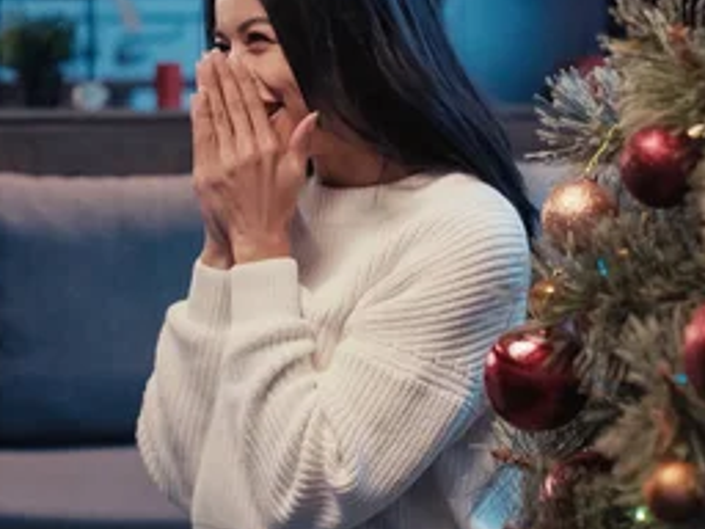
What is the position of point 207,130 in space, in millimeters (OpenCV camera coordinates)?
(-136, -126, 1643)

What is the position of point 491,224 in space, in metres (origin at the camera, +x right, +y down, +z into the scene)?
(0.12, -0.03, 1.52)

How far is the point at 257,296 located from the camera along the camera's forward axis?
151cm

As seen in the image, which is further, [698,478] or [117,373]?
[117,373]

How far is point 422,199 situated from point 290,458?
0.29m

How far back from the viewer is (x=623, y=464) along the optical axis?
76 centimetres

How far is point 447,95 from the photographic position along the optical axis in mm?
1674

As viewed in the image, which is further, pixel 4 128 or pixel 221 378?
pixel 4 128

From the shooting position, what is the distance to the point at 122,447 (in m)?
3.21

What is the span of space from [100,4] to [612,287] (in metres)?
3.60

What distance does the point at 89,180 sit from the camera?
11.1 ft

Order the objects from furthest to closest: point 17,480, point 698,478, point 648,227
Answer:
1. point 17,480
2. point 648,227
3. point 698,478

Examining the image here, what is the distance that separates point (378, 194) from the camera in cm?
164

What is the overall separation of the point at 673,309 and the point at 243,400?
0.70 meters

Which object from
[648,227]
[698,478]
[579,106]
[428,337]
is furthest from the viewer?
[428,337]

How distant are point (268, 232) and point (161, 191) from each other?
180cm

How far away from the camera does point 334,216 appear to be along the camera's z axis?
167cm

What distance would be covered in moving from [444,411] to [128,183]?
2.01 m

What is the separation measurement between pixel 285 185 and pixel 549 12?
301cm

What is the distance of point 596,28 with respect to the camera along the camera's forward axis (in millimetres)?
4483

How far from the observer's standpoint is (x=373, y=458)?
1.43m

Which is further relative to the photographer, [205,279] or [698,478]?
[205,279]

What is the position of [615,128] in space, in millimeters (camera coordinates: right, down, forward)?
(152, -79, 1022)
